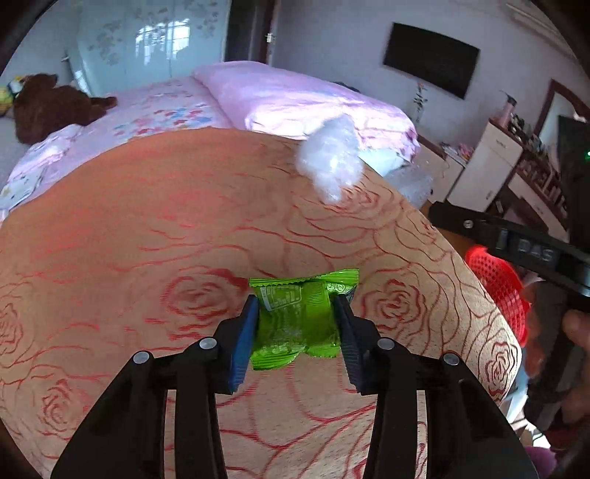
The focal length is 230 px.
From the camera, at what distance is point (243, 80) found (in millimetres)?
717

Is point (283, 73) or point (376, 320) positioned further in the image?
point (283, 73)

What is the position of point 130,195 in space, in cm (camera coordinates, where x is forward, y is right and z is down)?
(19.1, -17.4, -5.4)

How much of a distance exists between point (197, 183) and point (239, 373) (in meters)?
0.20

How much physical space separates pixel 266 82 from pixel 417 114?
1.46m

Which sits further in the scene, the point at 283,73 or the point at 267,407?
the point at 283,73

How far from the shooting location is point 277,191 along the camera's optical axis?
8.99 inches

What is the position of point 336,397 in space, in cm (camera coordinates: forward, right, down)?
(11.2, 2.5, 9.0)

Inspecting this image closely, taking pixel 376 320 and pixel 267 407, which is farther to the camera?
pixel 376 320

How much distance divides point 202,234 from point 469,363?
0.832 feet

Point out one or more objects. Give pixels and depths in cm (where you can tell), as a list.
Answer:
- orange rose-patterned tablecloth [148,240]: 15.9 cm
- green snack wrapper [297,321]: 11.0 cm
- crumpled clear plastic bag [330,157]

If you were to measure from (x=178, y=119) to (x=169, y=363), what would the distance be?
2.960ft

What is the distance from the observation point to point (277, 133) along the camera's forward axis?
1.850ft

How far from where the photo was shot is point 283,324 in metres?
0.11

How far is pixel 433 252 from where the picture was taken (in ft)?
0.69

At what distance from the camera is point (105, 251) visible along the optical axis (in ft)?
0.47

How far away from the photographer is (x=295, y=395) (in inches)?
4.34

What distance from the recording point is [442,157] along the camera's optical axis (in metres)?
1.24
